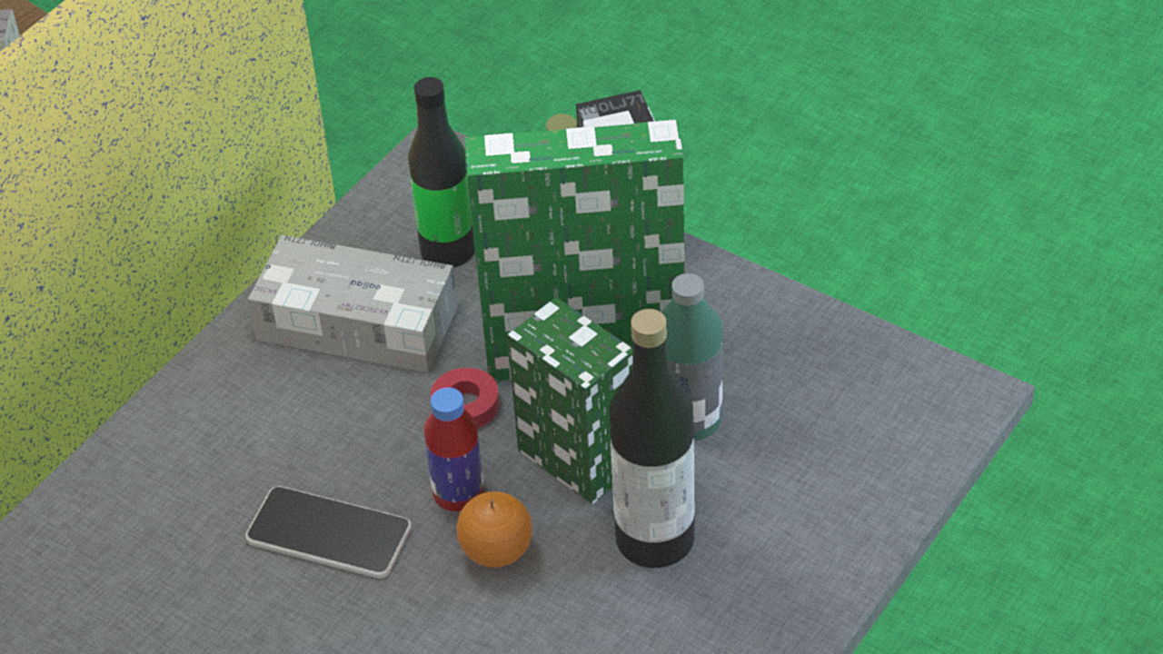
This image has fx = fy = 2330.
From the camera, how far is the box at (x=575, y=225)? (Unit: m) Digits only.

2.2

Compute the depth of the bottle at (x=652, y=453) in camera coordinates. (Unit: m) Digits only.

2.1

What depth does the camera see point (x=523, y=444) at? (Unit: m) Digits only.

2.3

